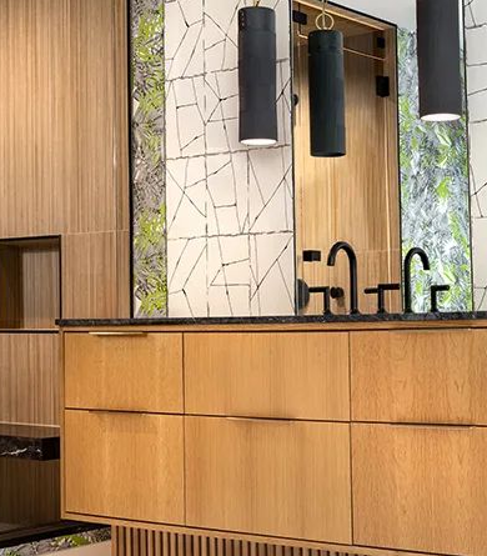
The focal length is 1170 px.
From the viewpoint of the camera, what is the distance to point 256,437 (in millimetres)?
3103

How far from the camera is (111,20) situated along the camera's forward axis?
433cm

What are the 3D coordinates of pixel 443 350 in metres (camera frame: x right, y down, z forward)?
(0.47, 0.17, 2.76)

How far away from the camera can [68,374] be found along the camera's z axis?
356 centimetres

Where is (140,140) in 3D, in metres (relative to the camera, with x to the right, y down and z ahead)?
(-0.38, -0.51, 4.35)

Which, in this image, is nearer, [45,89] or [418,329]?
[418,329]

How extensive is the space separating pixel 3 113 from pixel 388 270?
1.43 m

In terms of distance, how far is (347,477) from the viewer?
2936 mm

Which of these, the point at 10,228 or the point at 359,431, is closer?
the point at 359,431

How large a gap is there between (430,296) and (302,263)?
0.53 metres

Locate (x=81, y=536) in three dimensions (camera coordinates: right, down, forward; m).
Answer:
(-0.56, 0.89, 4.07)

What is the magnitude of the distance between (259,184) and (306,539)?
143cm

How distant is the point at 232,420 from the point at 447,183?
100 cm

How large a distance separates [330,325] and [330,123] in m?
1.02

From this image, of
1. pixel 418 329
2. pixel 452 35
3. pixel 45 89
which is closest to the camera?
pixel 418 329

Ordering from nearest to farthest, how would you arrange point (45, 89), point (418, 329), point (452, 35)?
point (418, 329) → point (452, 35) → point (45, 89)

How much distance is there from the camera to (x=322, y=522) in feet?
9.79

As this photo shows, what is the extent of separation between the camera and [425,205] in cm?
355

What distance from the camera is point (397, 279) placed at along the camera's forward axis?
3596 millimetres

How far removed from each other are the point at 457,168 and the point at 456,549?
1240 mm

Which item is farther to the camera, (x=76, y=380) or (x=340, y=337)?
(x=76, y=380)

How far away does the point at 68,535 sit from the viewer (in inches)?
159

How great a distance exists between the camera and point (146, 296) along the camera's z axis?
4308 millimetres
